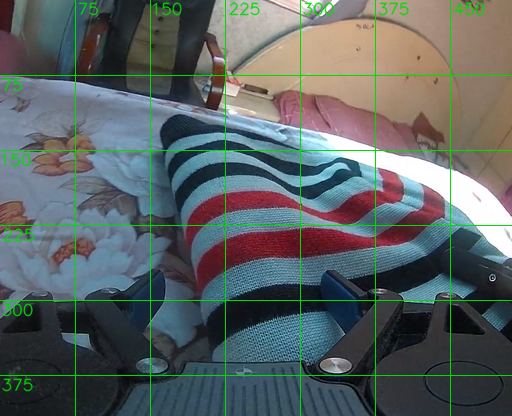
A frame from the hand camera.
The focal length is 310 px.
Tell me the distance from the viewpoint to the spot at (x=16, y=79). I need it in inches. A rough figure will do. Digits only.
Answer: 10
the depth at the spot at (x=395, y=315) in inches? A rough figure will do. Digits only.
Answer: 3
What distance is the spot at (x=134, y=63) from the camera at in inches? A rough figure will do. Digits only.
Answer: 47
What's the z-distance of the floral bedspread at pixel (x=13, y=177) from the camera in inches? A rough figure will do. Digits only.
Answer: 7
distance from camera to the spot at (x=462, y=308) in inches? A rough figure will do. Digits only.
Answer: 3
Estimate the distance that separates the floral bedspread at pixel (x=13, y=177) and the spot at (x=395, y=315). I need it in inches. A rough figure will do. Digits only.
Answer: 10
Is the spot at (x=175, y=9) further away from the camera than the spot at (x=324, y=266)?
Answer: Yes.
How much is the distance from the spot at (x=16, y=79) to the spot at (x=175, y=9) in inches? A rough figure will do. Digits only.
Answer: 45
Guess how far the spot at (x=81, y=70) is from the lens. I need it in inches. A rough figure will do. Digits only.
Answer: 35
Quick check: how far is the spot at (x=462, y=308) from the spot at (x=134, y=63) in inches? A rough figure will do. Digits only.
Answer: 56
